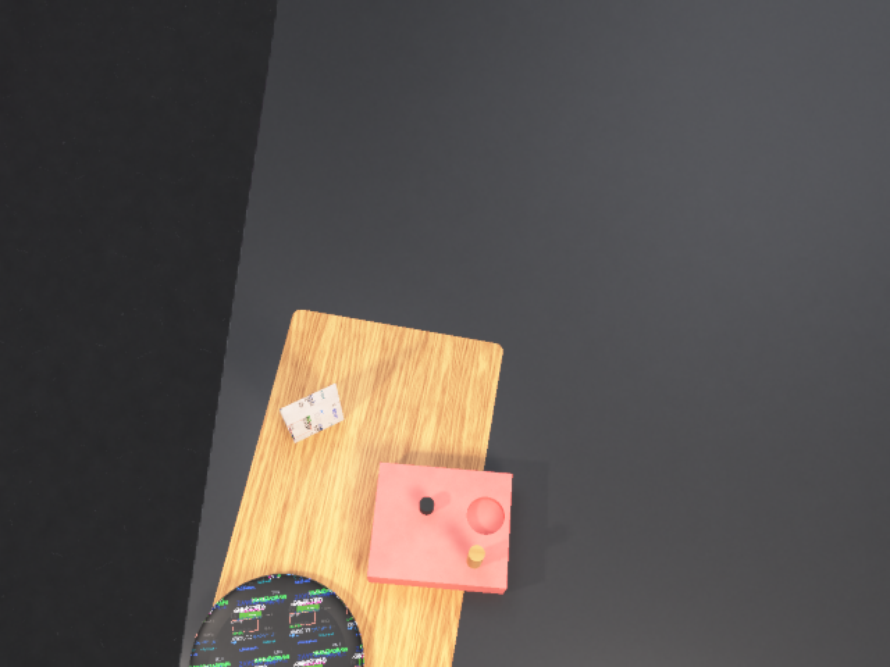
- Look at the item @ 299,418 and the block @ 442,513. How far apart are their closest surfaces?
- 0.08 metres.
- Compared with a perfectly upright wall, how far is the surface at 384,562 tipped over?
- 90°.
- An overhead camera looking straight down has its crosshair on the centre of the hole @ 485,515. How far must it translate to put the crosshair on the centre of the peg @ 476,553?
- 0.05 metres.
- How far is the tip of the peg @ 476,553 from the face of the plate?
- 0.05 metres.
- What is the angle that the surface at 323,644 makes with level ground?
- 0°.
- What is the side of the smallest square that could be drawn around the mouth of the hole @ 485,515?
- 0.04 metres.
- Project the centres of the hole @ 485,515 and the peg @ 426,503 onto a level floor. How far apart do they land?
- 0.07 metres.
